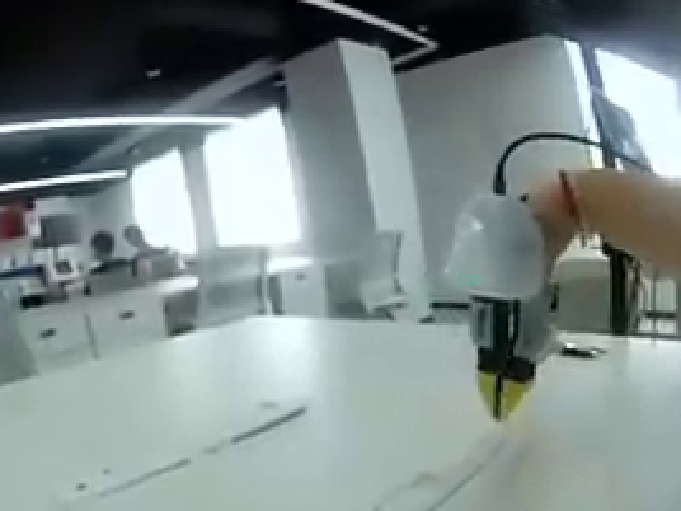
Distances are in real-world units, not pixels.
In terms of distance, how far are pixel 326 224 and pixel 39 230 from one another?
273.8cm

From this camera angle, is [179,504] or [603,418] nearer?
[179,504]

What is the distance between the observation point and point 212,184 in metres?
5.36

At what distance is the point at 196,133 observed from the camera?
532.7 centimetres

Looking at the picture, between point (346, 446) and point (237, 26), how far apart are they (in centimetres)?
397.0

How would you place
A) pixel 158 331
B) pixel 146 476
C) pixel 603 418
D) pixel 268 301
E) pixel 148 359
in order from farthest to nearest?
pixel 268 301, pixel 158 331, pixel 148 359, pixel 603 418, pixel 146 476

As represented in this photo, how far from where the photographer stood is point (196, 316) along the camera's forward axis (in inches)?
103.95

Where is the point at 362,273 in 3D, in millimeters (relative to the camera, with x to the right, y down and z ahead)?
(136, 108, 3411)

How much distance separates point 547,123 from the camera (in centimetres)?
430.4

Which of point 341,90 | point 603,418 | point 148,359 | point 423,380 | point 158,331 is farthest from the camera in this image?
point 341,90

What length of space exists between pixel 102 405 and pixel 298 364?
0.974ft

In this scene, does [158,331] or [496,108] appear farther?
[496,108]

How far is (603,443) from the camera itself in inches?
16.62

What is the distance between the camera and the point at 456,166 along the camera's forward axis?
15.839ft

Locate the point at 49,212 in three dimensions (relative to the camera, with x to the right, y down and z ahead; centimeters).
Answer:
(-277.2, -52.7, 472.6)

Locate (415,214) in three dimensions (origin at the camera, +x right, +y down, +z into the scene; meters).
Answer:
(0.622, -0.345, 4.417)

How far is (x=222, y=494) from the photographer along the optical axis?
0.38 m

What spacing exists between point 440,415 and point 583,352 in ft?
1.01

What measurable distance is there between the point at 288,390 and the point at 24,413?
0.39m

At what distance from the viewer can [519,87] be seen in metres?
4.41

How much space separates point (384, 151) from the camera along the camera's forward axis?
428.7 centimetres

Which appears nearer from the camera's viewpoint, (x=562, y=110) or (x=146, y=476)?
(x=146, y=476)

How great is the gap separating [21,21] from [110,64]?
1.00 meters
